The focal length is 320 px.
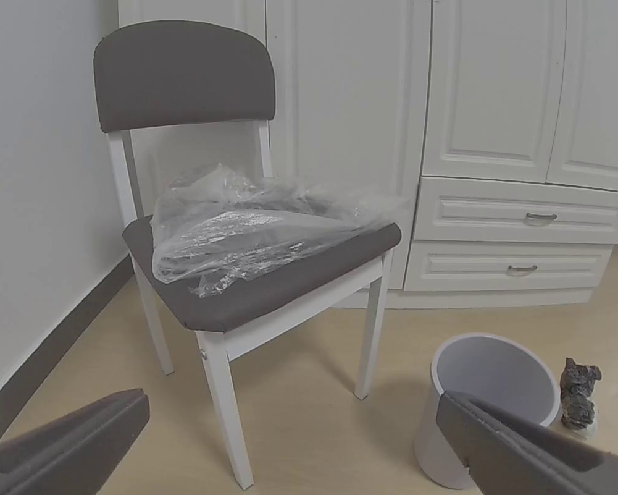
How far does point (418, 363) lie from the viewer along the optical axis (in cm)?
81.8

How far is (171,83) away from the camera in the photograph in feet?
1.721

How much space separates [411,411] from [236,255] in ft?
1.939

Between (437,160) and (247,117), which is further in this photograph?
(437,160)

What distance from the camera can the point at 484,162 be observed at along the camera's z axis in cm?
79.3

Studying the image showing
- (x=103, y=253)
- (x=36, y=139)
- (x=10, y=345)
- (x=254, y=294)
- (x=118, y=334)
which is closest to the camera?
(x=254, y=294)

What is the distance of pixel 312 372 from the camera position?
2.586ft

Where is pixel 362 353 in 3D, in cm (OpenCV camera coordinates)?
(11.4, 22.5, 66.4)

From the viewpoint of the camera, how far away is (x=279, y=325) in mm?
410

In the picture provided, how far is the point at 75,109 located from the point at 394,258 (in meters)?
1.089

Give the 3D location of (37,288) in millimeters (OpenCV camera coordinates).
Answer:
(-728, 117, 688)

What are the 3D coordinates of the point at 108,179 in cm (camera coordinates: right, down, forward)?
(-72.3, -24.5, 101.7)

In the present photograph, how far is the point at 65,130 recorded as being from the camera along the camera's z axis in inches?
30.17

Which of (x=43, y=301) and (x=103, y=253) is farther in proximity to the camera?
(x=103, y=253)

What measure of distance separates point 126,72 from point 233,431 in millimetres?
614

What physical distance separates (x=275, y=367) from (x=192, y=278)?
545mm

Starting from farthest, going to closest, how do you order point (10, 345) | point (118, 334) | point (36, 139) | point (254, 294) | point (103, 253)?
1. point (103, 253)
2. point (118, 334)
3. point (36, 139)
4. point (10, 345)
5. point (254, 294)

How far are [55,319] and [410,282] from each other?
1.070m

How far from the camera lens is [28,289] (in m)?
0.653

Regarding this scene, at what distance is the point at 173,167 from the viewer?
82.6 centimetres

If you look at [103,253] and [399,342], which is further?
[103,253]

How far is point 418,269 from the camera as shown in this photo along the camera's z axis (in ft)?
3.111

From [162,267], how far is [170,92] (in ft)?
1.296
